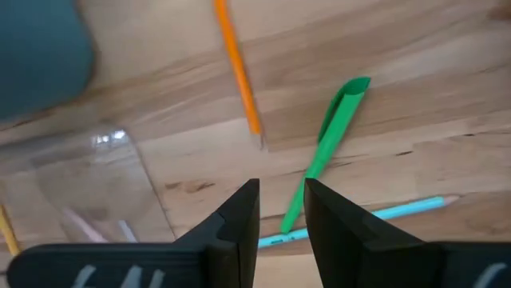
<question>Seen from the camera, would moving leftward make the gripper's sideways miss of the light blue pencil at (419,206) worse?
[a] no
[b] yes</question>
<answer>[b]</answer>
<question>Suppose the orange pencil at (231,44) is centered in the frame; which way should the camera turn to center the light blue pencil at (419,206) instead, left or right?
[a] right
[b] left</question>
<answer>[a]</answer>
